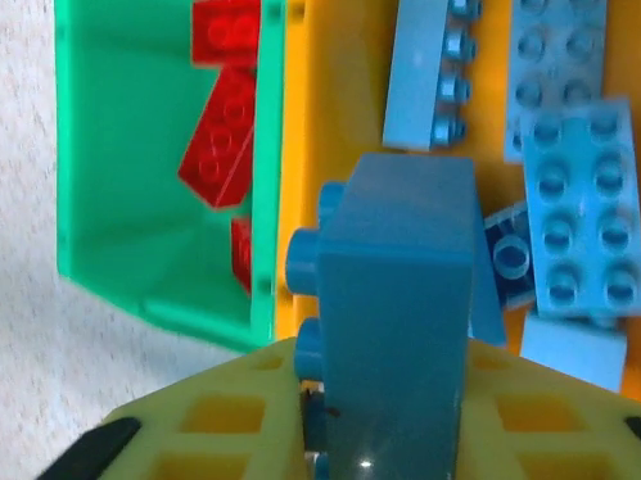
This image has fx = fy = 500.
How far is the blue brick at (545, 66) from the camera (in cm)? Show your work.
Actual size ≈ 3.1 cm
Edges: (509, 65), (603, 70)
Size in pixels = √((603 − 509)² + (70 − 65)²) = 94 px
Distance = focal length × actual size ÷ size in pixels = 500 × 3.1 ÷ 94 = 16.5 cm
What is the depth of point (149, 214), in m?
0.25
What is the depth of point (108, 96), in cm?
22.3
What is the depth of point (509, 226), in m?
0.18
